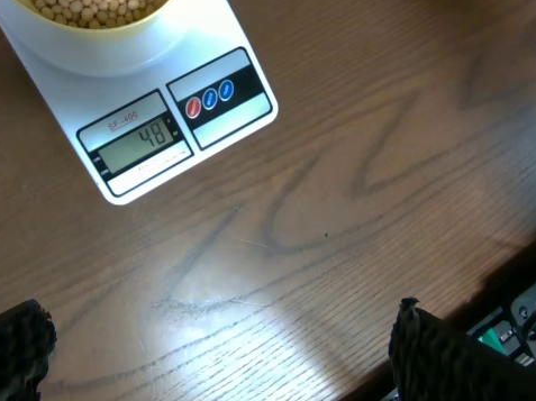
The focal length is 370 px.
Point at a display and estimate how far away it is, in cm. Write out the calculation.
Pixel: (151, 137)
Opposite edges: (104, 162), (168, 128)
Size in pixels = √((168 - 104)² + (162 - 128)²) = 72 px
Real size ≈ 5.2 cm
Distance = focal length × real size / size in pixels = 370 × 5.2 / 72 = 26.7 cm
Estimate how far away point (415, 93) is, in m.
0.333
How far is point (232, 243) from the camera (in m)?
0.303
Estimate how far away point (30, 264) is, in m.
0.273
